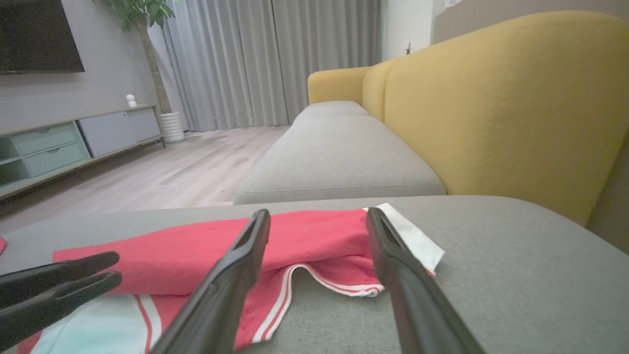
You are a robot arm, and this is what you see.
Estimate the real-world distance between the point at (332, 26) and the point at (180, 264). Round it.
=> roughly 387 centimeters
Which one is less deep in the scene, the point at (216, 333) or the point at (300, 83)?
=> the point at (216, 333)
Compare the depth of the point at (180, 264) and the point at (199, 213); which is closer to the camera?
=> the point at (180, 264)
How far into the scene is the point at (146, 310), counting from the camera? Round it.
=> roughly 24 centimeters
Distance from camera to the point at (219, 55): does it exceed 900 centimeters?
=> nope
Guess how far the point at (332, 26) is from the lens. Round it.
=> roughly 327 centimeters
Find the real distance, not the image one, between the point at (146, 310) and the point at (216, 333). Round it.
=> roughly 24 centimeters
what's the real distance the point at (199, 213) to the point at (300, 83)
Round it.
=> roughly 358 centimeters
